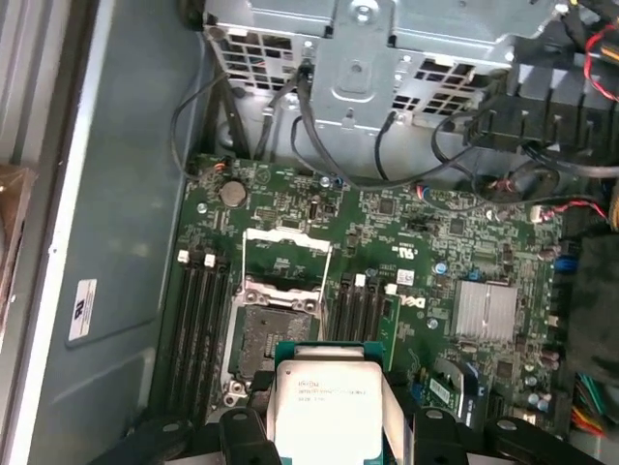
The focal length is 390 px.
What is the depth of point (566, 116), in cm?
23.5
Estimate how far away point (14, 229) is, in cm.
32.5
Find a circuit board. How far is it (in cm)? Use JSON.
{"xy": [428, 259], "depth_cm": 30.5}
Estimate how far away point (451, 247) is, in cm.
30.5
